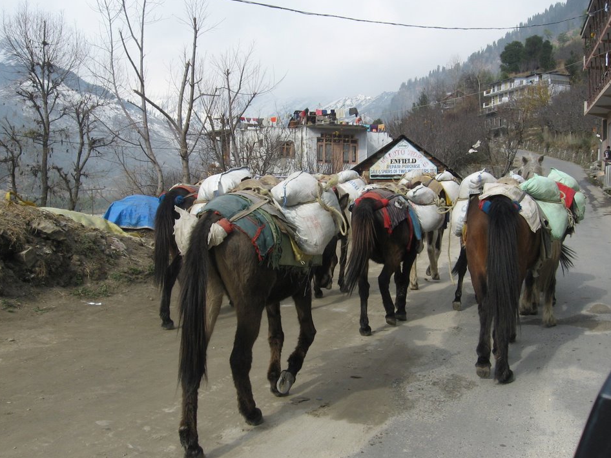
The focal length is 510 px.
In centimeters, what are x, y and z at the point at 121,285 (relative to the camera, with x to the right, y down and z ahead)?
(-311, 95, 853)

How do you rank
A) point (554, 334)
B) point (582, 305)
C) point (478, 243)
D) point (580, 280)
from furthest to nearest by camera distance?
1. point (580, 280)
2. point (582, 305)
3. point (554, 334)
4. point (478, 243)

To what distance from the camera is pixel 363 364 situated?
18.5 ft

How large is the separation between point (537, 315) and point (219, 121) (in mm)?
11265

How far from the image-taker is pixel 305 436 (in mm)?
3973

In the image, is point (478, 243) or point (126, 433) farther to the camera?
point (478, 243)

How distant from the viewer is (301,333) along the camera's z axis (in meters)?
4.90

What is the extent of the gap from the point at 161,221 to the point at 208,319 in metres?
3.44

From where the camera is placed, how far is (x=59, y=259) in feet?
26.3

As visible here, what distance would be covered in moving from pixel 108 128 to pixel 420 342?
39.0ft

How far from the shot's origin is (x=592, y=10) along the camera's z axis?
37.8 meters

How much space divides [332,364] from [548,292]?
3.11 m

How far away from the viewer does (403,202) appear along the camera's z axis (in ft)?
23.8

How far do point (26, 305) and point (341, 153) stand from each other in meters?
31.5

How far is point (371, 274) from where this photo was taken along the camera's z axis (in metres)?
10.8

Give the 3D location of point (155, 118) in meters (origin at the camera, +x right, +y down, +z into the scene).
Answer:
(-4.83, -3.55, 16.18)

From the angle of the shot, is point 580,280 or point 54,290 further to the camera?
point 580,280

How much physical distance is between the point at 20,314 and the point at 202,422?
407 cm

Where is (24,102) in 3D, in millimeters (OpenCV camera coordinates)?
(-10891, -4915, 19495)

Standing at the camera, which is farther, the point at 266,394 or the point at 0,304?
the point at 0,304

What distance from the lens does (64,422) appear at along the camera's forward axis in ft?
13.5

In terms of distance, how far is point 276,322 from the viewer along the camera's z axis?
4855 mm

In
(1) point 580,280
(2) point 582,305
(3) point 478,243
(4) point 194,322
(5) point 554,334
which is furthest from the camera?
(1) point 580,280
